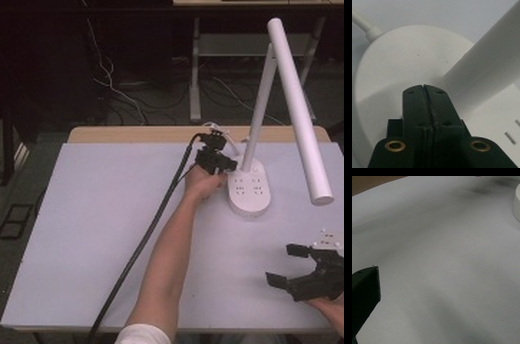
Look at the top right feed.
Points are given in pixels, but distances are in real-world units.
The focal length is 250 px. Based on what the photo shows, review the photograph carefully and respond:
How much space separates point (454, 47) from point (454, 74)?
0.059 m

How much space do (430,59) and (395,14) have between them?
2.67 inches

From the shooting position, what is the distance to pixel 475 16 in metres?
0.232

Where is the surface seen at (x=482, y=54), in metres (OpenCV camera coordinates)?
(0.017, -0.012, 0.098)

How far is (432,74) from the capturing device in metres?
0.135

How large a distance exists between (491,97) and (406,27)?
0.064m

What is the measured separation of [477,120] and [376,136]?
5.7cm

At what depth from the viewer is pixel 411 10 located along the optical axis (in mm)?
198

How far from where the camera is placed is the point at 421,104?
0.089m

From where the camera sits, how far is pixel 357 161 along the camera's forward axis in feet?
0.407

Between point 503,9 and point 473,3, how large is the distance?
1.41 inches

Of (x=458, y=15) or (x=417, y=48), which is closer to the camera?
(x=417, y=48)

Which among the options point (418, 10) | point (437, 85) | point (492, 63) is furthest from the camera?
point (418, 10)

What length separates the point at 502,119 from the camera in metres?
0.144

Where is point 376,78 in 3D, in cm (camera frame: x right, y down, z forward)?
(-3.0, -0.3, 11.9)

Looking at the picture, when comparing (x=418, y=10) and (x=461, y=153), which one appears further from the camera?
(x=418, y=10)

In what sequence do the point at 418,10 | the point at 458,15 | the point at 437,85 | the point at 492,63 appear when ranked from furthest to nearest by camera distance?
the point at 458,15 > the point at 418,10 > the point at 437,85 > the point at 492,63

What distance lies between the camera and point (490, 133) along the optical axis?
0.135m

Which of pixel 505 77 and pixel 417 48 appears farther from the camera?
pixel 417 48

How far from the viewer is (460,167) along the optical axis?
7.1 centimetres

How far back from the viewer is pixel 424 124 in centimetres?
7.7

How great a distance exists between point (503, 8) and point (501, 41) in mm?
184

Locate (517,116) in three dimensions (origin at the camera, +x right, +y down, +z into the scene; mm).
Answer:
(46, 19, 151)
